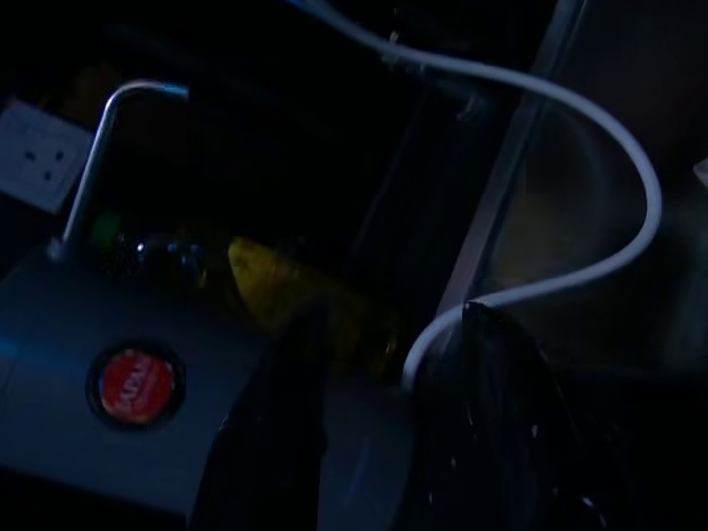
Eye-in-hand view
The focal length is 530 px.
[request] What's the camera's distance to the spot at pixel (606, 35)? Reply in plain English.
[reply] The spot at pixel (606, 35) is at a depth of 19.1 in.
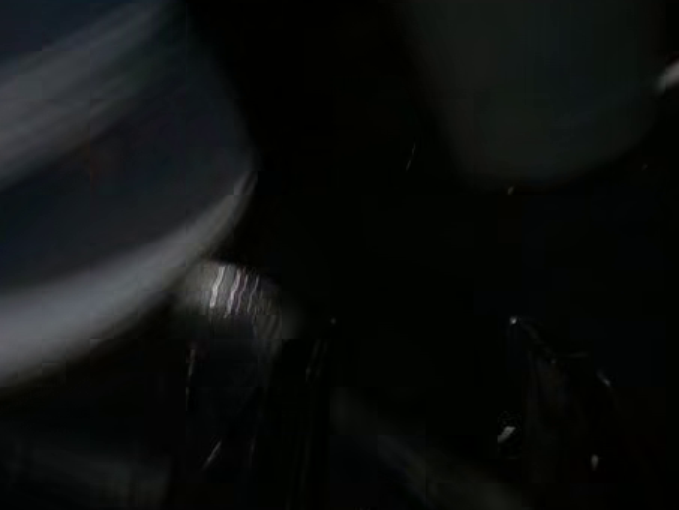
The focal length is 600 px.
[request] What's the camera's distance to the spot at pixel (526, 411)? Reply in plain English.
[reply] The spot at pixel (526, 411) is at a depth of 3.4 in.
